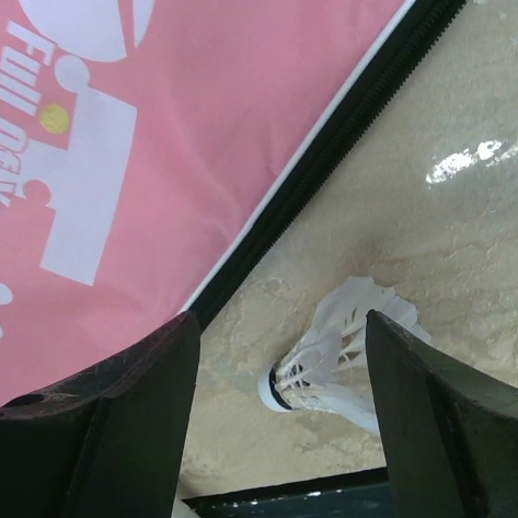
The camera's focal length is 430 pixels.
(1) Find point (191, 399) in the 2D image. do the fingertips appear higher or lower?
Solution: higher
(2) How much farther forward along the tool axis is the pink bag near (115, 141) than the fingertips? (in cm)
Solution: approximately 6.8 centimetres
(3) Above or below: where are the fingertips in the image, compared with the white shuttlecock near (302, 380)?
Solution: above
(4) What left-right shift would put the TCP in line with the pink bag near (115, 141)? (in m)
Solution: left: 0.067 metres
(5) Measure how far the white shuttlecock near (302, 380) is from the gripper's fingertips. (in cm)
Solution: approximately 4.3 centimetres
